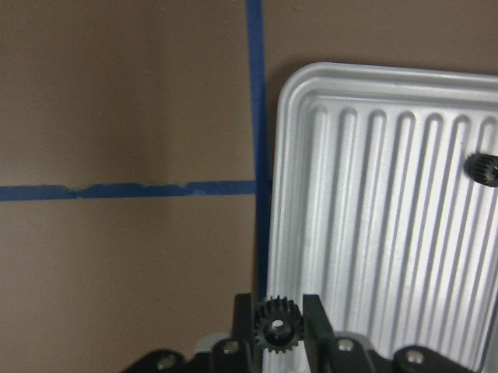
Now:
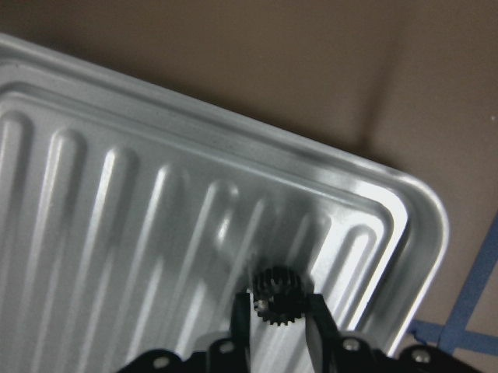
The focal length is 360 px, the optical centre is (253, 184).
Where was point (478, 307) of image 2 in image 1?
out of view
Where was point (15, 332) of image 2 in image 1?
[356, 242]
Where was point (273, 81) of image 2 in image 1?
[474, 60]
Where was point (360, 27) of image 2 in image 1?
out of view
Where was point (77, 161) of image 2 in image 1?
[382, 132]
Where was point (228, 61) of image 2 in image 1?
[450, 57]
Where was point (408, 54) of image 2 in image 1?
out of view
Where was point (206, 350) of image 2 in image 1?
on the gripper
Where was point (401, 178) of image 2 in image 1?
out of view
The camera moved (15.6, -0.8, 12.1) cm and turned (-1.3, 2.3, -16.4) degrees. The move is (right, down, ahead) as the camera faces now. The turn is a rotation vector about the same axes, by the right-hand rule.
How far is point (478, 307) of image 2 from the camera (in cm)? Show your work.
Match in image 1: out of view, so can't triangulate
Depth by eye ≈ 16.1 cm
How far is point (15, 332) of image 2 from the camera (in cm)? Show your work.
Match in image 1: (356, 242)
Lens distortion: small
With the camera's turn undone = (356, 242) rotated by (1.3, -2.3, 16.4) degrees = (321, 258)
Parallax in x = 321 - 15 = 306 px
Pixels from centre = 321 - 253 = 68 px
Depth = (focal length × move right - pixels from centre × move ahead) / parallax = (360 × 15.6 - 68 × 12.1) / 306 = (5616 - 822.8) / 306 = 4793.2 / 306 = 15.7 cm
